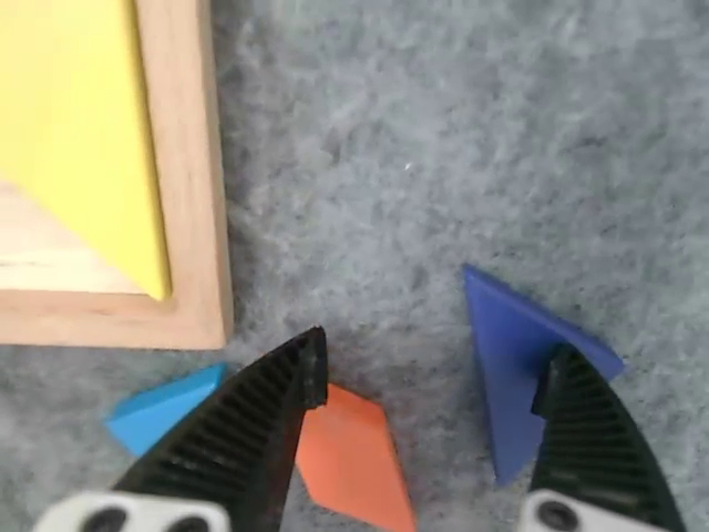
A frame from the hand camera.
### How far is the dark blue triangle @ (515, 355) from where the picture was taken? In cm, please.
Close to 12 cm.

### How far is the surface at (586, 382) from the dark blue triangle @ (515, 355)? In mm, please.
About 19 mm, straight-line.

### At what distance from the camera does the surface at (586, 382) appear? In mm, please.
Roughly 102 mm.

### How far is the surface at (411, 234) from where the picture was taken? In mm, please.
It's 112 mm away.

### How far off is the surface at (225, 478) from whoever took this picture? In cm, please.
Looks like 8 cm.

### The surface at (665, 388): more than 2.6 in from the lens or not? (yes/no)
yes

